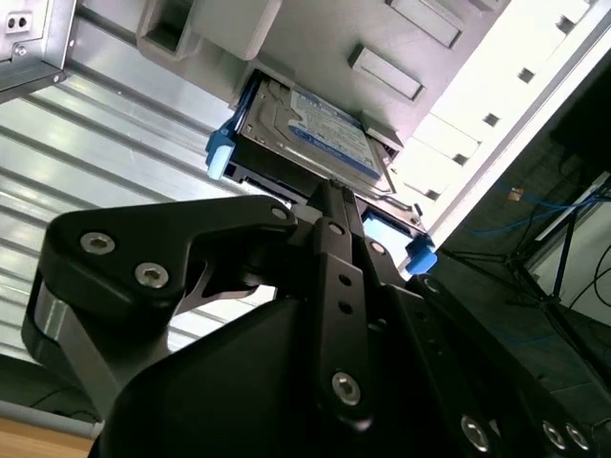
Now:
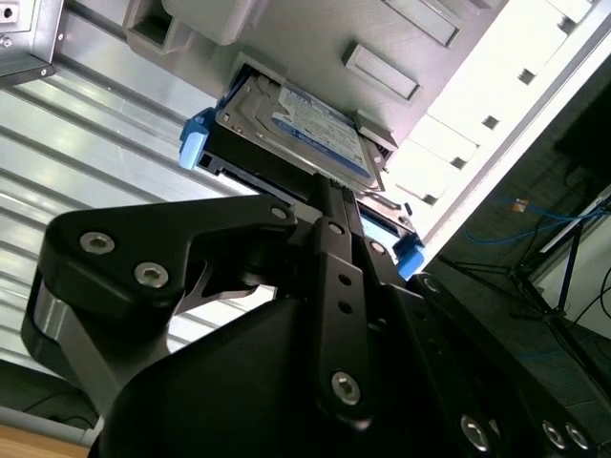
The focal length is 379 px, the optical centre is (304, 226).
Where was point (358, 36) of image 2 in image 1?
[364, 39]
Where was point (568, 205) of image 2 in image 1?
[562, 193]
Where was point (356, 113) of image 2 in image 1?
[362, 113]
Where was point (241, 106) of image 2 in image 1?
[260, 116]
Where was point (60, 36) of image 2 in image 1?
[71, 43]
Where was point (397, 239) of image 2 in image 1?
[410, 239]
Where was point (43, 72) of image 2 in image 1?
[55, 78]
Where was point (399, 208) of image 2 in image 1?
[410, 209]
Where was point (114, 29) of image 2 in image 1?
[124, 34]
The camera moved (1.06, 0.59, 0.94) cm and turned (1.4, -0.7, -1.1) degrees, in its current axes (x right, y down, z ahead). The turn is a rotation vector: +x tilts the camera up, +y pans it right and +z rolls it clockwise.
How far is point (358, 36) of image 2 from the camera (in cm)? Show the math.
In image 1: (364, 39)
Lens distortion: small
With the camera's turn undone = (364, 39) rotated by (-1.4, 0.7, 1.1) degrees = (371, 51)
Parallax in y = 51 − 36 = 15 px
Pixels from centre = 51 − 226 = -175 px
Depth = (focal length × move down − pixels from centre × move ahead) ÷ parallax = (379 × 0.59 − (-175) × 0.94) ÷ 15 = (223.61 − (-164.5)) ÷ 15 = 388.11 ÷ 15 = 25.9 cm
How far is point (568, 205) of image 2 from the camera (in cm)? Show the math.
In image 1: (562, 193)
Lens distortion: small
With the camera's turn undone = (562, 193) rotated by (-1.4, 0.7, 1.1) degrees = (569, 207)
Parallax in y = 207 − 205 = 2 px, too small to triangulate
Depth ≈ 121.7 cm
